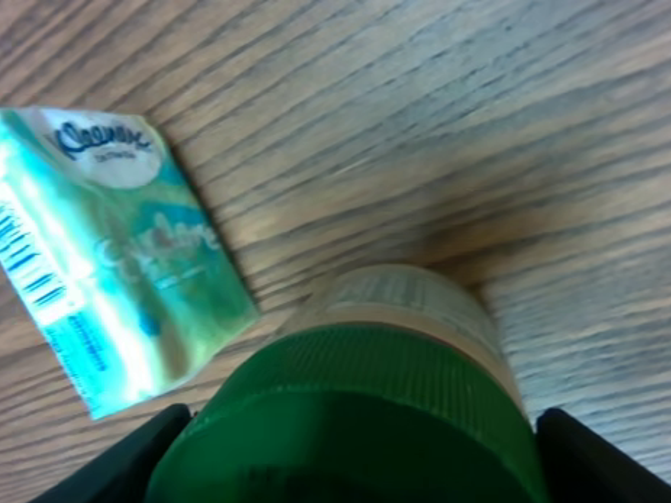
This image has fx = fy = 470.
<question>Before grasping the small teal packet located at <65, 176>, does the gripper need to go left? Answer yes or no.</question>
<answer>yes</answer>
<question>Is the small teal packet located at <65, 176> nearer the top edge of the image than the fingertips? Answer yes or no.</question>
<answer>yes</answer>
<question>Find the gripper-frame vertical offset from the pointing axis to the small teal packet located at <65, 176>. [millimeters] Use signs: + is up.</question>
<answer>44</answer>
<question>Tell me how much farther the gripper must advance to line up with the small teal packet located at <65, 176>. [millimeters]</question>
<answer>34</answer>
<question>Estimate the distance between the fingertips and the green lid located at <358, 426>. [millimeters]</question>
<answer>34</answer>
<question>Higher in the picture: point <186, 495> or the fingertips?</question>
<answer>the fingertips</answer>
